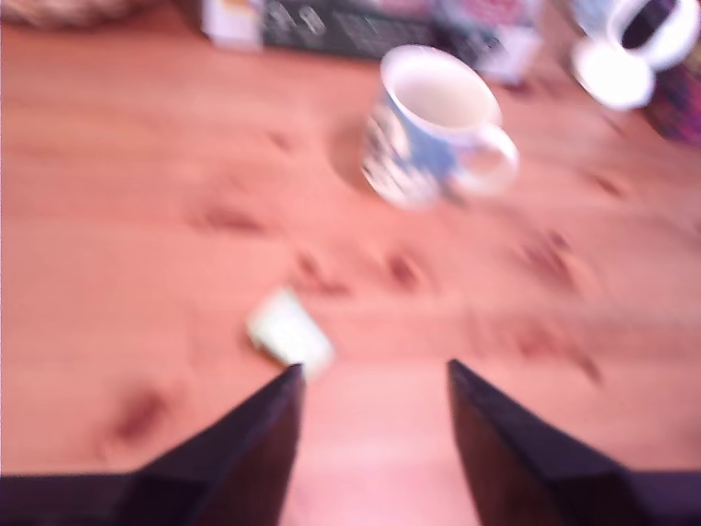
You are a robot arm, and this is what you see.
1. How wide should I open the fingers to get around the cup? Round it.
0.10 m
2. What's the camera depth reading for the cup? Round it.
0.39 m
